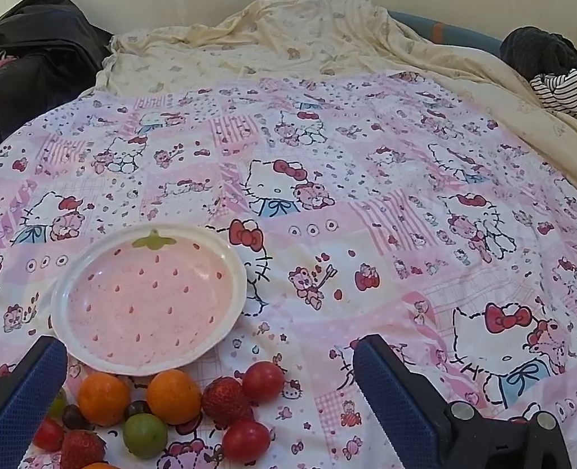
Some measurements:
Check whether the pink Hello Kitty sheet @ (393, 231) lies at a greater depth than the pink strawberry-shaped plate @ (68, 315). yes
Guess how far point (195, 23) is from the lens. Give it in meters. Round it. approx. 1.33 m
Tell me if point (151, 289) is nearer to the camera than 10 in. no
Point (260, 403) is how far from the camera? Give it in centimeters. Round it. approx. 25 cm
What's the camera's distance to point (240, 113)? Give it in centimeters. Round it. approx. 66 cm
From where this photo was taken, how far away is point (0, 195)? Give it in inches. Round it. approx. 16 in
